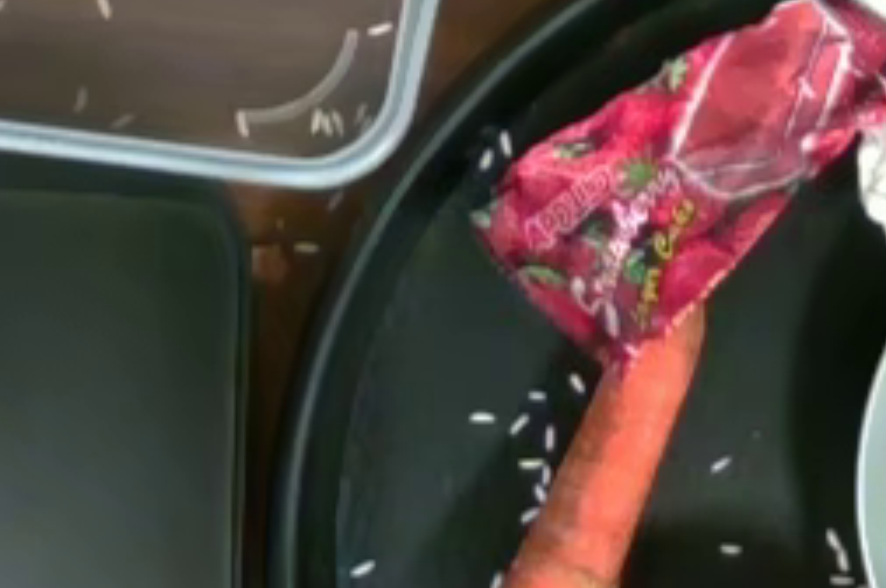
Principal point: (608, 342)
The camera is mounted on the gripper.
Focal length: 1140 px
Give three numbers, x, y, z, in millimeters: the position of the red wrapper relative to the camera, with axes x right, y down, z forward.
(6, -35, 301)

